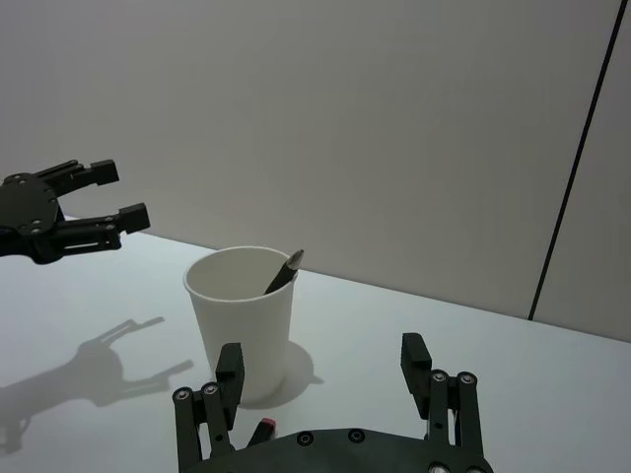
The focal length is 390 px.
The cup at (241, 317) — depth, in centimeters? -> 27.9
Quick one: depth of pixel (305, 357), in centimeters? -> 38.4
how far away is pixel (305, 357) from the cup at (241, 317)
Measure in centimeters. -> 12.9
